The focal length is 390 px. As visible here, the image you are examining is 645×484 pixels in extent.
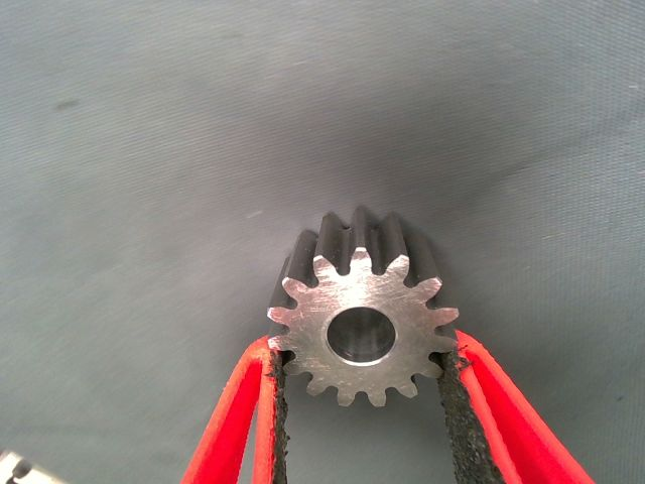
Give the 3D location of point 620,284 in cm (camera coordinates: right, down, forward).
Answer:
(7.8, 0.9, 10.2)

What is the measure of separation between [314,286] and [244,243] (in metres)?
0.035

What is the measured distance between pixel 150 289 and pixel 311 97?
0.073 meters

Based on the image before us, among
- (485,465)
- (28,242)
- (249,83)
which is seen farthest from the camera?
(28,242)

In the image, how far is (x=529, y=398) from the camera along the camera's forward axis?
0.121 meters

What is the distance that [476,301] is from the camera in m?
0.108

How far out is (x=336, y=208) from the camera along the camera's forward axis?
10.0cm

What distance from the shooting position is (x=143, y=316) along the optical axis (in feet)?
0.396

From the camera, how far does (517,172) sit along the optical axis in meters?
0.092

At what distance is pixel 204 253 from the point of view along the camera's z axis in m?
0.109

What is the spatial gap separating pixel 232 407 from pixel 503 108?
0.279 ft

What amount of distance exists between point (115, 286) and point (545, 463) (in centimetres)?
11.6

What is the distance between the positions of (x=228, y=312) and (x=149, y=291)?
2.4cm

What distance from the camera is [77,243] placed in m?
0.112

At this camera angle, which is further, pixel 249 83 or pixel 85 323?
pixel 85 323

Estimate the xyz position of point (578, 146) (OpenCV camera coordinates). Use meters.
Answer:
(0.058, -0.024, 0.088)

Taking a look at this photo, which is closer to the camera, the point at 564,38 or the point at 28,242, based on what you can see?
the point at 564,38

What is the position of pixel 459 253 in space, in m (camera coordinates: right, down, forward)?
(0.035, 0.001, 0.102)

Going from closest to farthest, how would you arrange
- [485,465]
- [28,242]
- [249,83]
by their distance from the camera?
[485,465] < [249,83] < [28,242]

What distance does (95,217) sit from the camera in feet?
0.353

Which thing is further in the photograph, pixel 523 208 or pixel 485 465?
pixel 523 208

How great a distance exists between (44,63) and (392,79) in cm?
8.2

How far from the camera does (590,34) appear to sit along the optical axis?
0.260 ft
